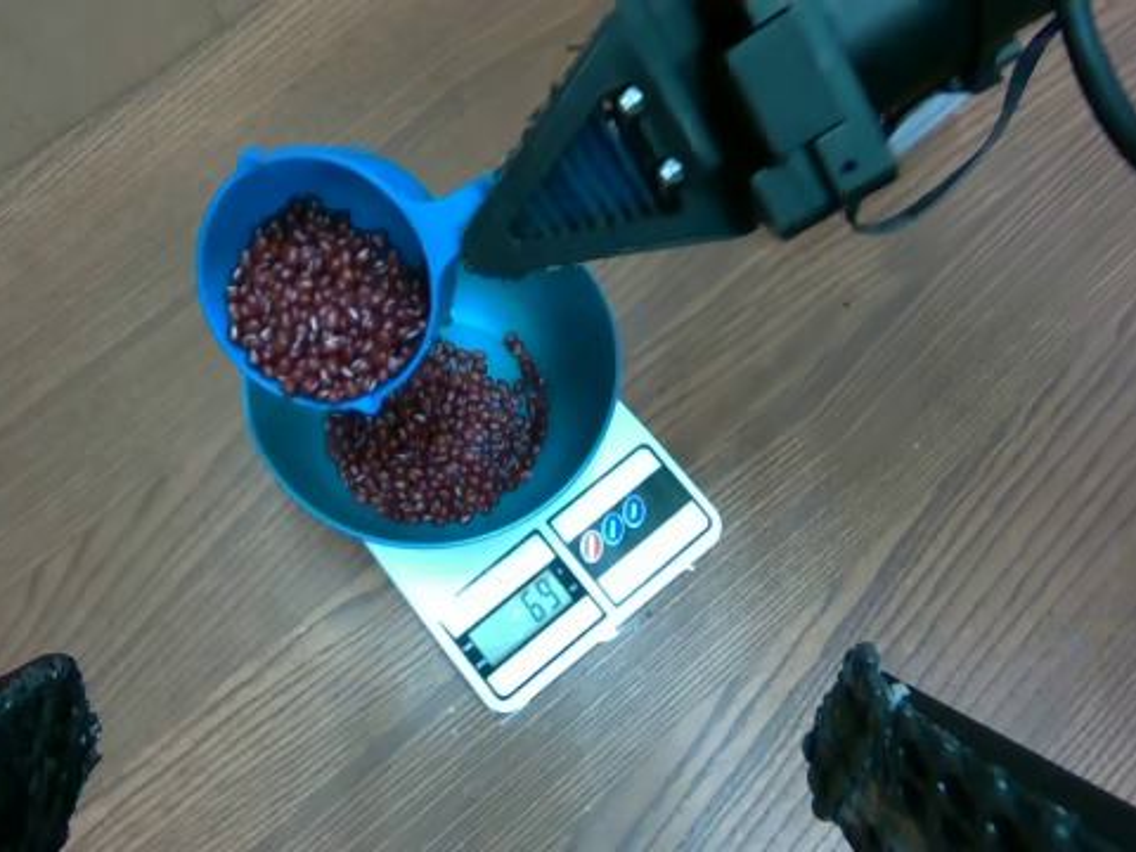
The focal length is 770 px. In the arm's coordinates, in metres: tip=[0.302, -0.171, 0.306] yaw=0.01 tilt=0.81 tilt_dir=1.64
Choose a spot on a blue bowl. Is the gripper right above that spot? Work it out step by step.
Blue bowl: at (360, 185)
Where the gripper would land: (499, 708)
Offset right in the image ≈ -0.041 m
Offset up in the image ≈ 0.157 m
Image right, in the arm's axes = (cos(yaw), sin(yaw)) = (cos(0.01), sin(0.01)) = (1.000, 0.010)
Image up, in the arm's axes = (-sin(yaw), cos(yaw)) = (-0.010, 1.000)
Move = offset right * image right + offset up * image up = -0.041 * (1.000, 0.010) + 0.157 * (-0.010, 1.000) = (-0.043, 0.157) m
Target = tip + move = (0.302, -0.171) + (-0.043, 0.157) = (0.259, -0.014) m
Distance to move = sqrt((-0.043)^2 + 0.157^2) = 0.163 m
Lined up (within 0.02 m)? 0.163 >= 0.02, so no
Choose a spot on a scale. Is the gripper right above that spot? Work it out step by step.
Scale: at (524, 595)
Where the gripper would land: (499, 708)
Offset right in the image ≈ 0.013 m
Offset up in the image ≈ 0.054 m
Image right, in the arm's axes = (cos(yaw), sin(yaw)) = (cos(0.01), sin(0.01)) = (1.000, 0.010)
Image up, in the arm's axes = (-sin(yaw), cos(yaw)) = (-0.010, 1.000)
Move = offset right * image right + offset up * image up = 0.013 * (1.000, 0.010) + 0.054 * (-0.010, 1.000) = (0.012, 0.054) m
Target = tip + move = (0.302, -0.171) + (0.012, 0.054) = (0.314, -0.117) m
Distance to move = sqrt(0.012^2 + 0.054^2) = 0.055 m
Lined up (within 0.02 m)? 0.055 >= 0.02, so no
